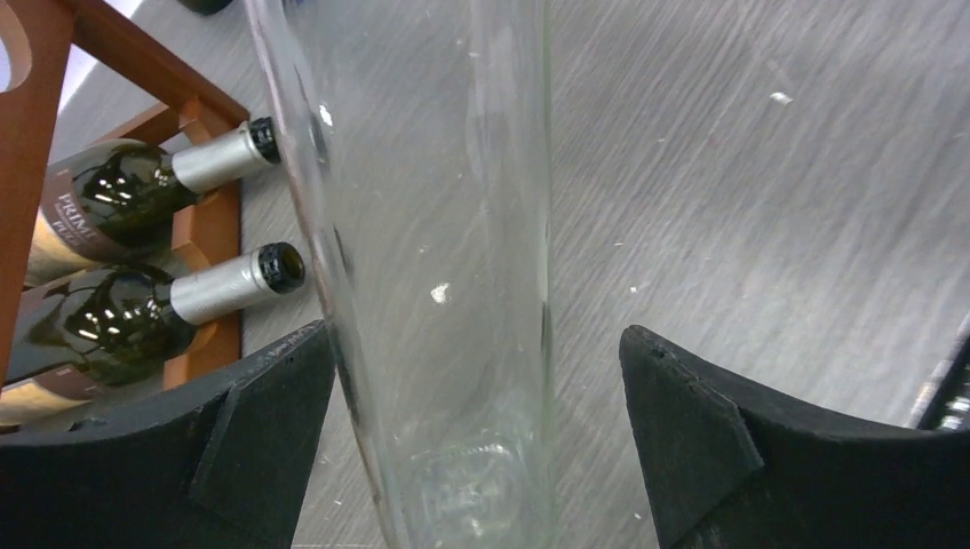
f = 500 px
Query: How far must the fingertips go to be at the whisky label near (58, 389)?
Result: Approximately 26.2 cm.
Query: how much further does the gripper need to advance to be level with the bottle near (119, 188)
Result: 15.7 cm ahead.
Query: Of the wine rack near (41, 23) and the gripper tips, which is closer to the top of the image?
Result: The wine rack near (41, 23) is closer to the top edge than the gripper tips.
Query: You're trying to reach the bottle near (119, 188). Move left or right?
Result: Left for the bottle near (119, 188).
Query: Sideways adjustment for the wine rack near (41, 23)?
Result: Roughly 22.2 cm to the left for the wine rack.
